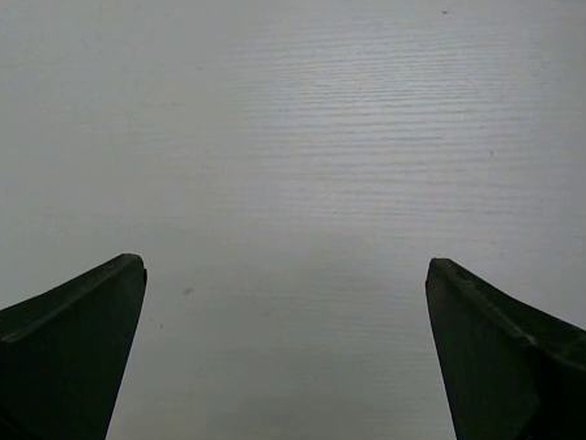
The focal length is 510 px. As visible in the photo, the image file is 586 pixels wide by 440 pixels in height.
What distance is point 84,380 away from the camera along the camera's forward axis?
114 mm

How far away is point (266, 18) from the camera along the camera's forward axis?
298 mm

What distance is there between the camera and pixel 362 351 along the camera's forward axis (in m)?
0.287

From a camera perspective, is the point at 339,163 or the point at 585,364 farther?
the point at 339,163

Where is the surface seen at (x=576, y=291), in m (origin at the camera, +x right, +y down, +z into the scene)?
(0.157, 0.040, 0.279)

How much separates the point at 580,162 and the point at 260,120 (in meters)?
0.182

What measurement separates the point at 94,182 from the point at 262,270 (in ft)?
0.369

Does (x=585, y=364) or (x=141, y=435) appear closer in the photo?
(x=585, y=364)

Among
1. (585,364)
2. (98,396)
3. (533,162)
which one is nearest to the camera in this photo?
(585,364)

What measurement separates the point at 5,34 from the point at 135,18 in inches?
3.21

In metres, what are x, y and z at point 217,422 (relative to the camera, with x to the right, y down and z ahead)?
(-0.043, 0.114, 0.291)

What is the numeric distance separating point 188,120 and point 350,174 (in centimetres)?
9.9

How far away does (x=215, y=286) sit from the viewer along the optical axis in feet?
0.965

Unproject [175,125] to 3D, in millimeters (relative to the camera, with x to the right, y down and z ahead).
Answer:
(-69, -55, 300)

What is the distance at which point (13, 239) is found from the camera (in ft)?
0.999

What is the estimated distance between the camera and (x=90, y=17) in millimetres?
307

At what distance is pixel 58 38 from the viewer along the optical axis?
0.308m

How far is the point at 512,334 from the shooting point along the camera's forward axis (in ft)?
0.291

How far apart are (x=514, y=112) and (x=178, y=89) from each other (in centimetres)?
19.4

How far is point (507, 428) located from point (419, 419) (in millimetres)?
207

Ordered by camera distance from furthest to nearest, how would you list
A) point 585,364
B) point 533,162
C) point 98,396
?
point 533,162
point 98,396
point 585,364

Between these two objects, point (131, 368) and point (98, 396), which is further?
point (131, 368)

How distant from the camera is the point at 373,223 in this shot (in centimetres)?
28.9
